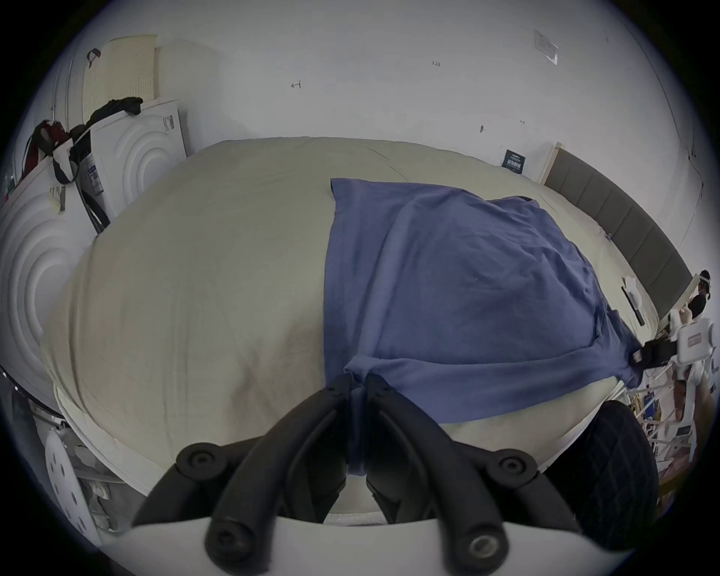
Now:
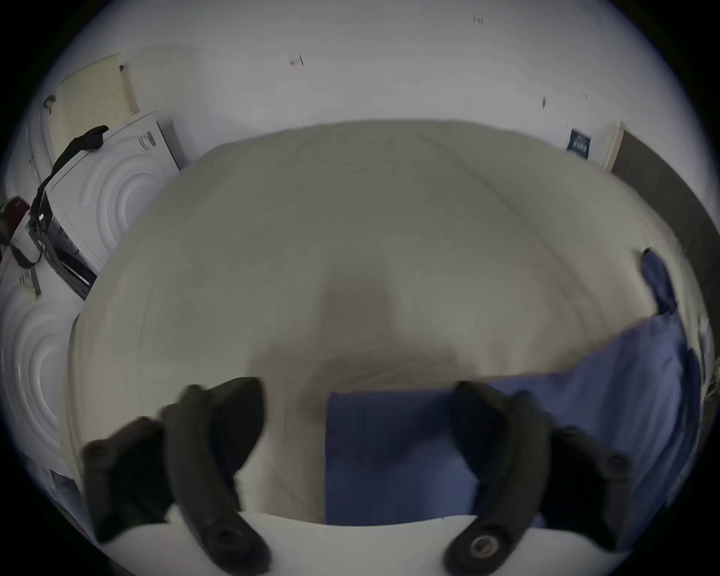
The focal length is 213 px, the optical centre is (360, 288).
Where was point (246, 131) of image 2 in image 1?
[246, 133]
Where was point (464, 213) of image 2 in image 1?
[377, 178]
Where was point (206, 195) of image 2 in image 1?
[233, 165]
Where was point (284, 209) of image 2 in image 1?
[291, 172]
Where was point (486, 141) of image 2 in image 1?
[417, 154]
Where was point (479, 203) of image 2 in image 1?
[387, 176]
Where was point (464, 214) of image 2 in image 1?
[377, 178]
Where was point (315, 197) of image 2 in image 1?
[307, 169]
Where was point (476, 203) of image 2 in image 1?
[386, 176]
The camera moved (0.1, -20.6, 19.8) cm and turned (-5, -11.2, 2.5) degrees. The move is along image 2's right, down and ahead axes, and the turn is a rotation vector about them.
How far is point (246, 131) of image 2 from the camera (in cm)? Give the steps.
Same point in image 1: (246, 133)
Lens distortion: too large to triangulate
Estimated depth: about 62.5 cm
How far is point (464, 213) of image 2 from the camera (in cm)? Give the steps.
Same point in image 1: (377, 178)
Lens distortion: too large to triangulate
Estimated depth: about 19.3 cm
